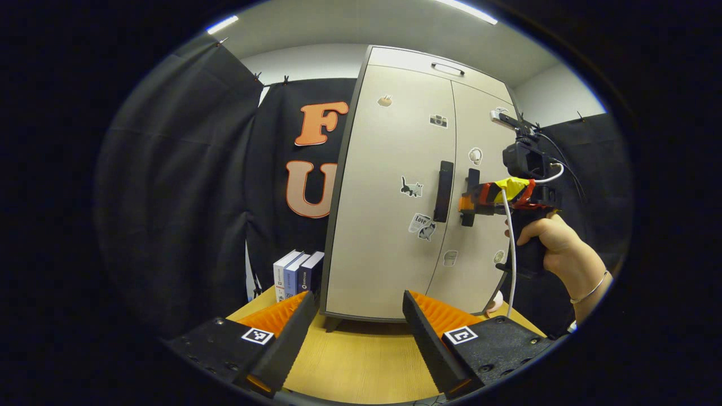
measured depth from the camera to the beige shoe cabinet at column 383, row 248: 39.4 centimeters
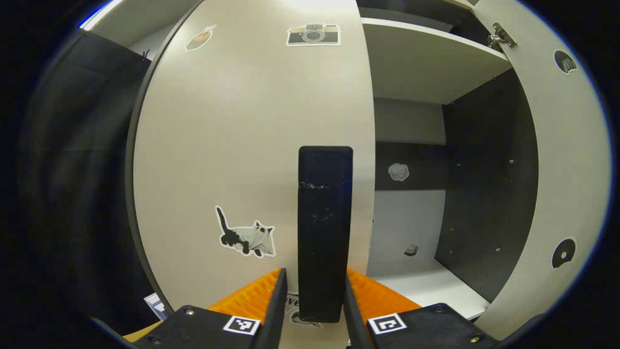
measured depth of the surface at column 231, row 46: 15.0 centimeters
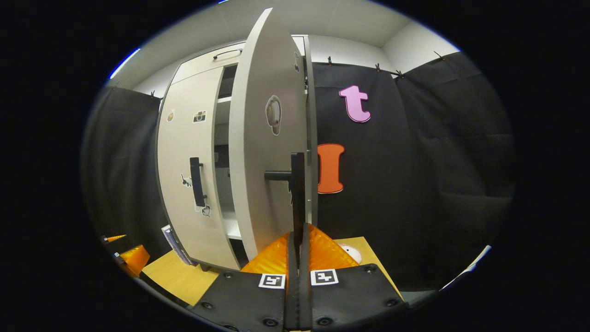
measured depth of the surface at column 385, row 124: 79.1 centimeters
